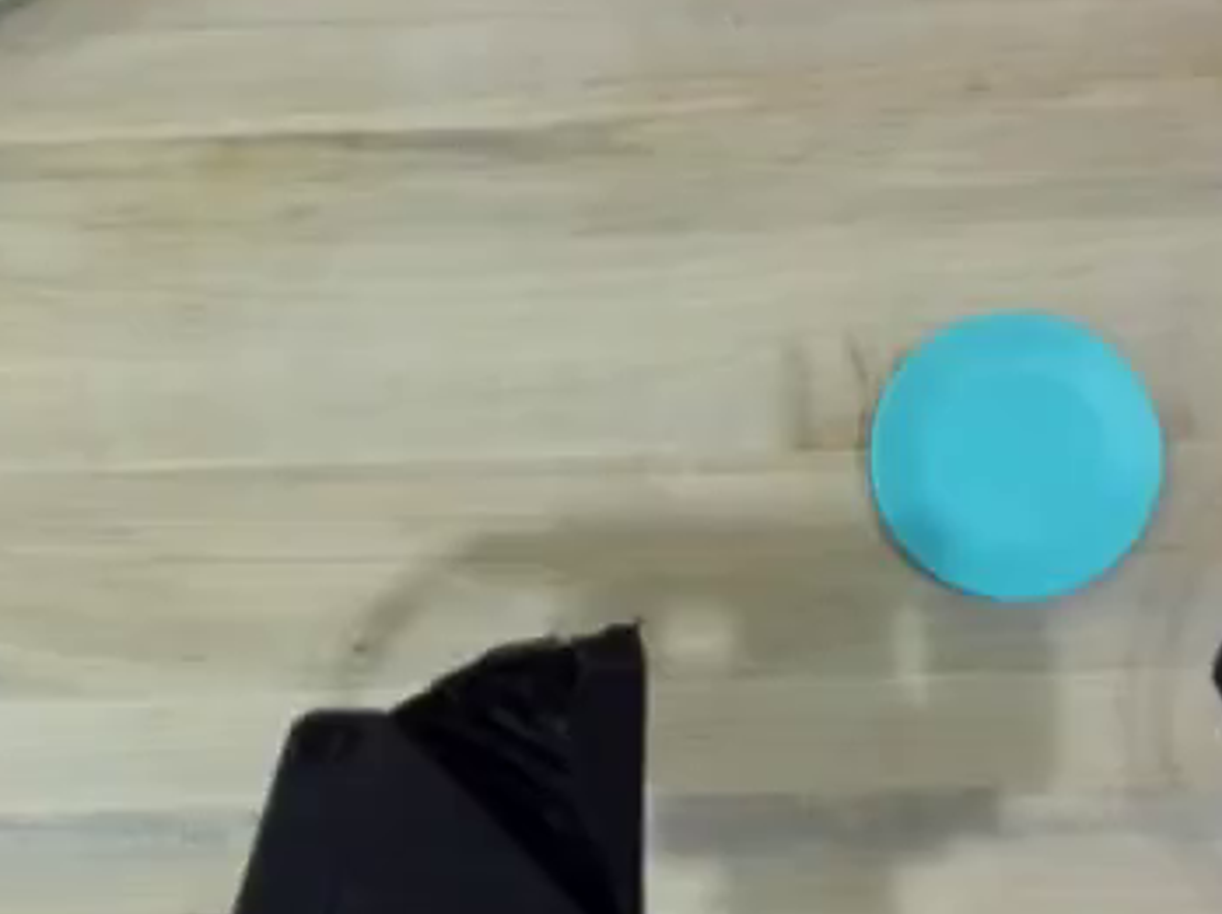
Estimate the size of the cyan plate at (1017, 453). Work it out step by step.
True span: about 11.5 cm
Edges: (870, 457), (1164, 457)
Span in pixels = 1164 - 870 = 294 px
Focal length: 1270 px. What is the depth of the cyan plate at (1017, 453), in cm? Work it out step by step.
Depth = focal length * true span / span in pixels = 1270 * 11.5 / 294 = 49.7 cm
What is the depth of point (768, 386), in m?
0.515
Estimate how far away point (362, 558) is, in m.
0.516
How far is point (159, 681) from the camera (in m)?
0.516
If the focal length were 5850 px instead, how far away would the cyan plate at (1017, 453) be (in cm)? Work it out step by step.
Depth = focal length * true span / span in pixels = 5850 * 11.5 / 294 = 228.8 cm
